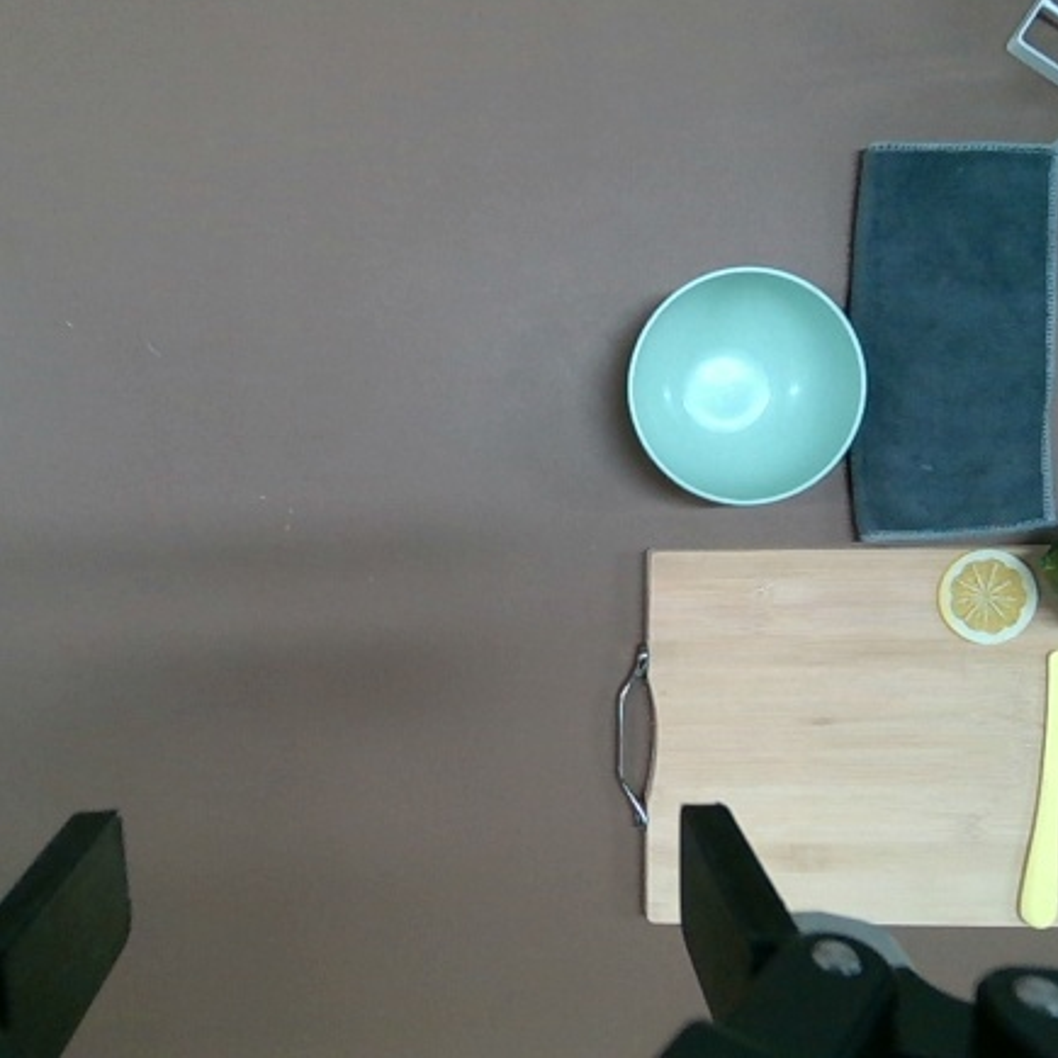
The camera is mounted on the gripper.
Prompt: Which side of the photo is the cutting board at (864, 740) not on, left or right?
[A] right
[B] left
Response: [B] left

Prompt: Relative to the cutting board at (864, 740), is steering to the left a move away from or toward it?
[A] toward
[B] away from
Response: [B] away from

